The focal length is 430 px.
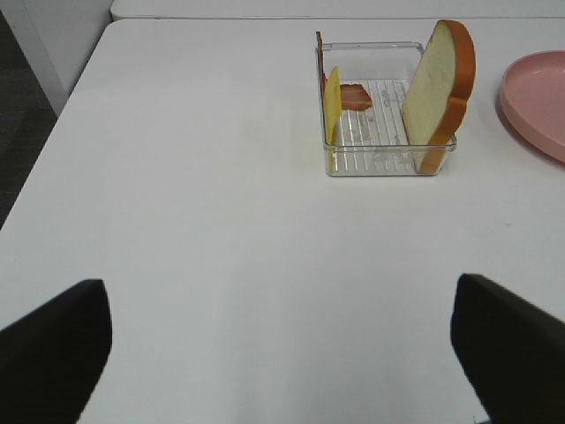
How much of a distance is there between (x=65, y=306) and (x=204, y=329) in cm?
28.0

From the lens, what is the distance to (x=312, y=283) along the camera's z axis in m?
0.392

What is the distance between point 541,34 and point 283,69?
39.2cm

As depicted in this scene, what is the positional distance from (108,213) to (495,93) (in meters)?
0.492

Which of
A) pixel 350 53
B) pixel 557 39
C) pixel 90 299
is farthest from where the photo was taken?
pixel 557 39

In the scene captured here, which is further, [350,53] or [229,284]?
[350,53]

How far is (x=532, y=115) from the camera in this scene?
0.529m

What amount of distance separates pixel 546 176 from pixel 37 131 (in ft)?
5.463

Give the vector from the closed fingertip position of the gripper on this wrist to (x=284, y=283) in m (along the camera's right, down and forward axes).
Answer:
(0.004, 0.050, 0.271)

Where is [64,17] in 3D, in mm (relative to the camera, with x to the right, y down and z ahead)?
(-281, -229, 573)

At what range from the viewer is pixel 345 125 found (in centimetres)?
52.9

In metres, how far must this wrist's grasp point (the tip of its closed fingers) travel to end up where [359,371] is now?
0.254

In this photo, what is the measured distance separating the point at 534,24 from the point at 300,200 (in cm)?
50.3

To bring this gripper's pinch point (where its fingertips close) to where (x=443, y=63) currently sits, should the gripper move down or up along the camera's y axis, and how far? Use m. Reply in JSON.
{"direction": "up", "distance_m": 0.156}

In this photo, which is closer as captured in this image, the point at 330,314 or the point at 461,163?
the point at 330,314

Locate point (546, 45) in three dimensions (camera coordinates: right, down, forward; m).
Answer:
(0.384, -0.213, 0.635)

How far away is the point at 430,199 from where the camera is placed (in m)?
0.455

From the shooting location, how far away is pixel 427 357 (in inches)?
13.76

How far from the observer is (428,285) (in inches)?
15.36

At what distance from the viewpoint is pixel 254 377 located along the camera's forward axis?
1.113 feet

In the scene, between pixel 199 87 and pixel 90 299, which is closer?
pixel 90 299

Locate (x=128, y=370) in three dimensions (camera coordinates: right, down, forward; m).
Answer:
(-0.119, 0.139, 0.344)

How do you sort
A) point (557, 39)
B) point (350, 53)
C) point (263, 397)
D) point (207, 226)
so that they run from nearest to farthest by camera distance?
1. point (263, 397)
2. point (207, 226)
3. point (350, 53)
4. point (557, 39)

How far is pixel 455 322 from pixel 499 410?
0.025m

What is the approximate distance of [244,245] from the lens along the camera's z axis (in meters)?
0.419

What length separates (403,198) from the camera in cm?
45.6

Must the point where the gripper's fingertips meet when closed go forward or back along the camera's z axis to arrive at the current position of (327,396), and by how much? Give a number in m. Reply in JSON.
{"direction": "forward", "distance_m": 0.209}
